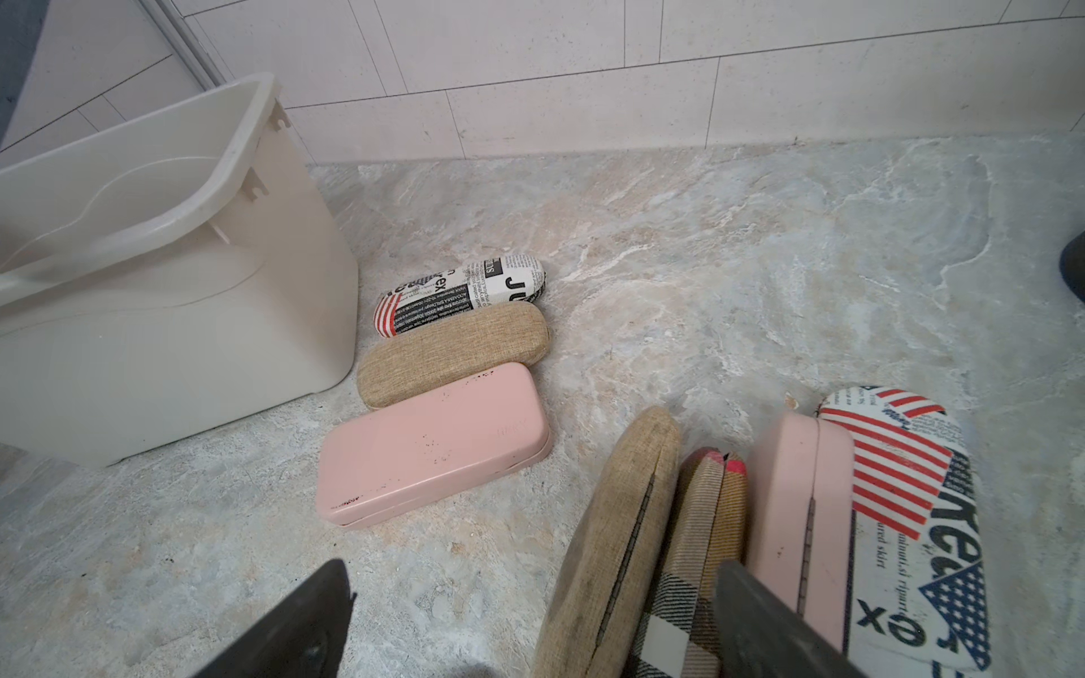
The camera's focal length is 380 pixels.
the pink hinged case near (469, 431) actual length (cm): 16.4
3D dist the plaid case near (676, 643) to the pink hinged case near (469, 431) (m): 0.159
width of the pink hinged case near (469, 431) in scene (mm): 72
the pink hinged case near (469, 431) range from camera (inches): 10.3
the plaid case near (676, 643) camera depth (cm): 15.4
